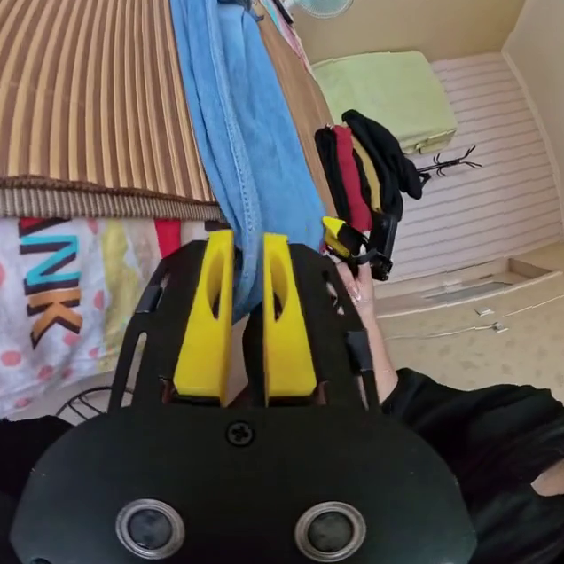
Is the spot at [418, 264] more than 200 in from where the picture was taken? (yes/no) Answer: No.
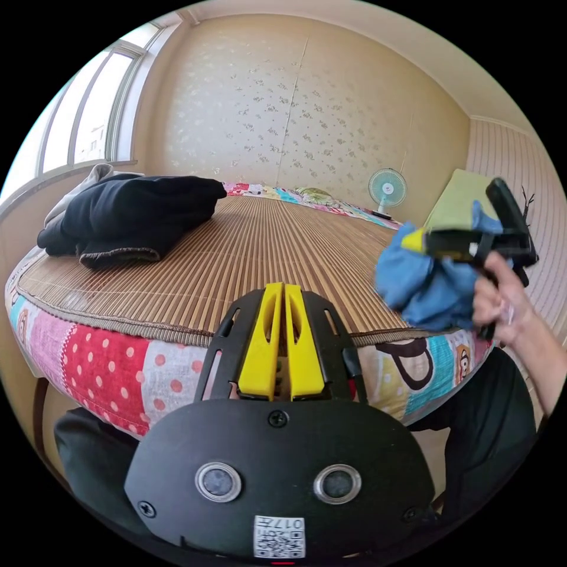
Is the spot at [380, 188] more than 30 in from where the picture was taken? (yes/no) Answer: Yes.
